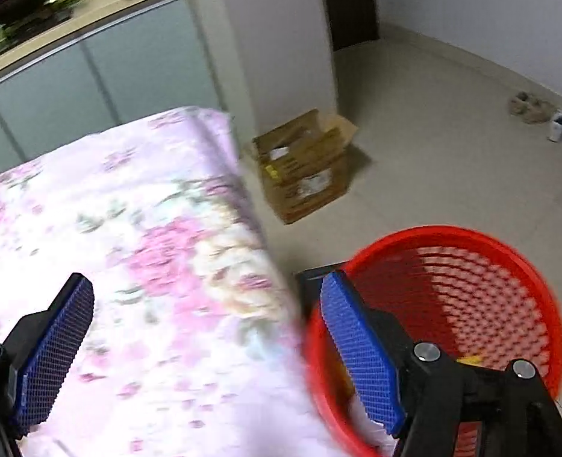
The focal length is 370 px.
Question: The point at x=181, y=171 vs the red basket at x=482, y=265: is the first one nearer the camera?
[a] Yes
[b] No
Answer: b

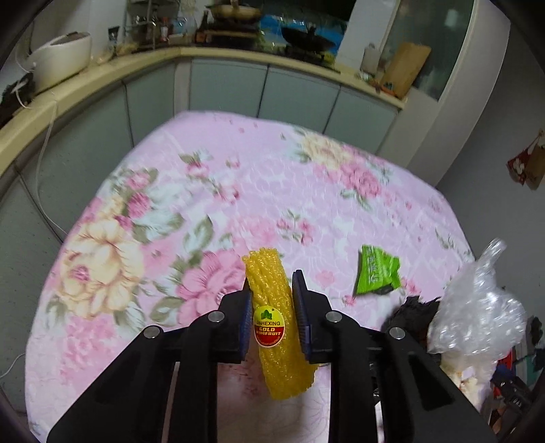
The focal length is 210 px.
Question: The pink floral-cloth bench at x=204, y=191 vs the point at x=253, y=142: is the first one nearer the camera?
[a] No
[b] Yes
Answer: b

